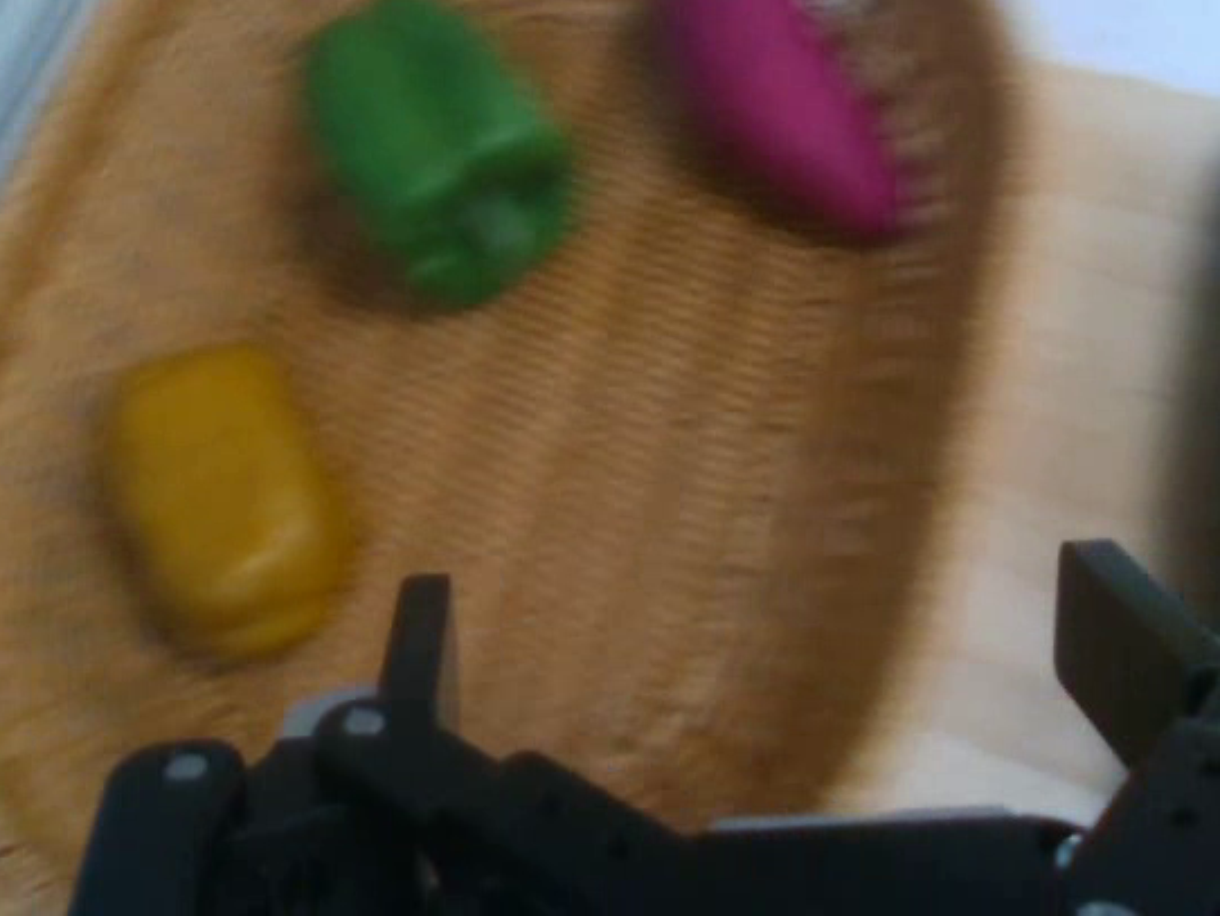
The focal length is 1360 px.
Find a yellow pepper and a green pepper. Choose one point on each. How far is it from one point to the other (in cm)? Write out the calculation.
Yellow pepper: at (223, 496), depth ~ 35.5 cm
Green pepper: at (435, 140), depth ~ 36.5 cm
Gap across the image ~ 10.9 cm
Depth gap = 36.5 - 35.5 = 1.0 cm
Total distance = sqrt(gap across the image**2 + depth gap**2) = sqrt(10.9**2 + 1.0**2) = 10.9 cm
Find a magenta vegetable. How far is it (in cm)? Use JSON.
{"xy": [779, 70], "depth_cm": 38.7}
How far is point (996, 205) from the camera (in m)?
0.344
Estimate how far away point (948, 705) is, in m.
0.357
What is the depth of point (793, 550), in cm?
36.4
